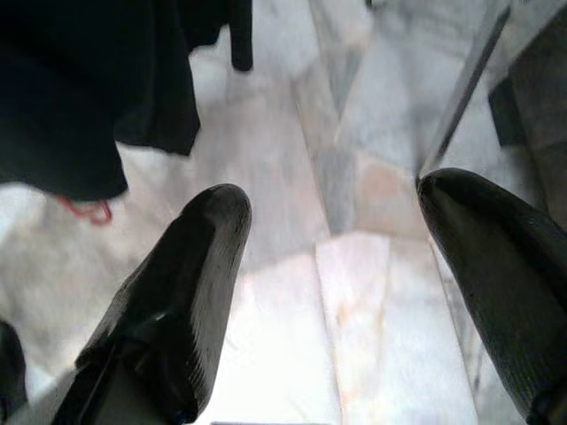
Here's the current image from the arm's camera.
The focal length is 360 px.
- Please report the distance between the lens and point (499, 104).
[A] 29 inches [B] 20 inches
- A
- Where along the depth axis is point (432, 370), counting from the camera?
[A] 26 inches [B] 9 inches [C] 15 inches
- A
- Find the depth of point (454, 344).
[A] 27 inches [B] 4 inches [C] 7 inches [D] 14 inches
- A
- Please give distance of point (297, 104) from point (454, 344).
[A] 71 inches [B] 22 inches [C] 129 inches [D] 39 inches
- B
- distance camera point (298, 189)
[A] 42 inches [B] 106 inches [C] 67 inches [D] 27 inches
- D
